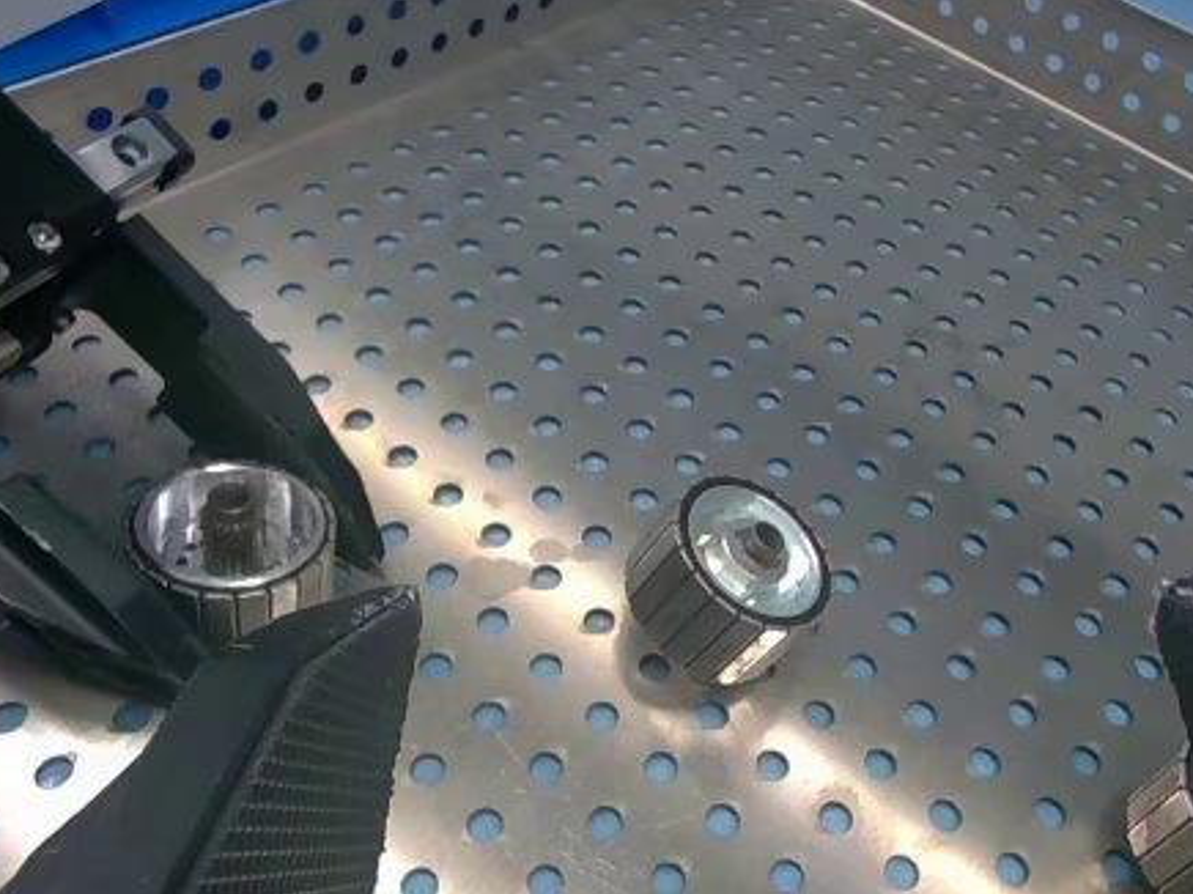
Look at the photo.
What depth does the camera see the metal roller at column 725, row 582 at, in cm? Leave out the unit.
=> 21.5
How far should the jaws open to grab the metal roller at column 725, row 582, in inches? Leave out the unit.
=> 1.7
